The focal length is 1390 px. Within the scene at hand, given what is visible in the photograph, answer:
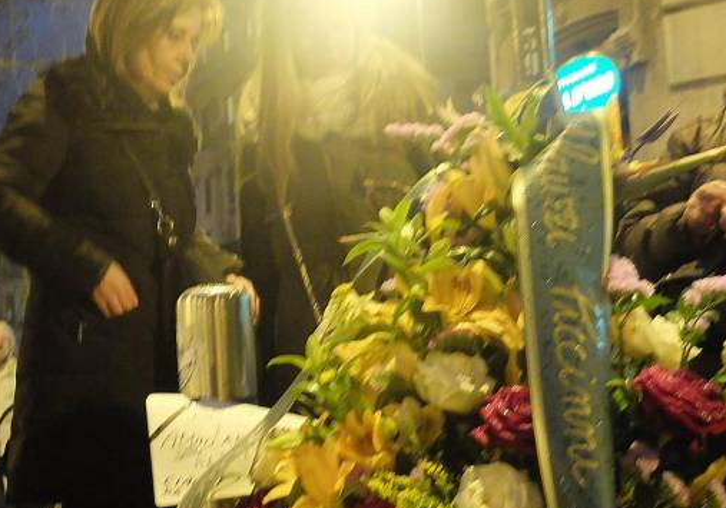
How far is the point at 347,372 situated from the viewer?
7.38ft

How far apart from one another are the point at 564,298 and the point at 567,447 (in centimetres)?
22

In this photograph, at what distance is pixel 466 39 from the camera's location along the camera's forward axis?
2221 centimetres

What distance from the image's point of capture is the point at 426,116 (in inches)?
141

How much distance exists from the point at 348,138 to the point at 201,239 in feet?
1.54

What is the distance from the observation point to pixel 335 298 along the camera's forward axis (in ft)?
8.11

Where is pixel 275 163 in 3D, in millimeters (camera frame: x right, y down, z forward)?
(-226, -230, 3603)

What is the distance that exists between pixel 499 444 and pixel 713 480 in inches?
13.1

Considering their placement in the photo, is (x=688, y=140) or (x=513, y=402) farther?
(x=688, y=140)

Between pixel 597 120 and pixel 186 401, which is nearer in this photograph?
pixel 597 120

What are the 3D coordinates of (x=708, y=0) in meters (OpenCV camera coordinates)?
(2.83, -2.07, 11.91)

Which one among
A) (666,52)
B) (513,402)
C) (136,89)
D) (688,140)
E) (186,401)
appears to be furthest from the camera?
(666,52)

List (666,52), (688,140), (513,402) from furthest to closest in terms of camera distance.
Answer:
(666,52) > (688,140) > (513,402)

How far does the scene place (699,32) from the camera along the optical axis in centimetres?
1191

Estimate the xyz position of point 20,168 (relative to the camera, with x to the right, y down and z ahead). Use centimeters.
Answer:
(-83, -21, 337)

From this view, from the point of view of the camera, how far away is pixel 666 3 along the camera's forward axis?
12058mm

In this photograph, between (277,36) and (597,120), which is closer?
(597,120)

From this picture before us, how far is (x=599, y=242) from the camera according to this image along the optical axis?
2.12 m

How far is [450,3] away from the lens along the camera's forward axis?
72.8 ft

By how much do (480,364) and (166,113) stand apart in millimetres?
1723

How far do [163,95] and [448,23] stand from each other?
62.2 ft

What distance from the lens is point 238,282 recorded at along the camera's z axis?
3.36m

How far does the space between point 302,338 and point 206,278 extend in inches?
11.7
